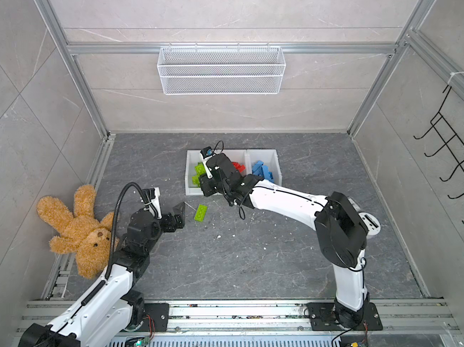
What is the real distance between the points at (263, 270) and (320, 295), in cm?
18.2
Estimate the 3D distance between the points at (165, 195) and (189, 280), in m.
0.329
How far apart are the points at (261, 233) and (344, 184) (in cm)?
41.6
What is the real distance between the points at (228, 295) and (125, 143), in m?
0.779
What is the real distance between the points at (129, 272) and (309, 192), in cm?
72.6
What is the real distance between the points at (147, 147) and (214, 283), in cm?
64.6
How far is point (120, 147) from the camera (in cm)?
117.6
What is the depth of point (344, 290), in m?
0.613
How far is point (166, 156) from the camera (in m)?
1.143
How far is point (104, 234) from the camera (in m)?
0.820
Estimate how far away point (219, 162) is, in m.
0.679
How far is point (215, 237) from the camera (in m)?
0.906
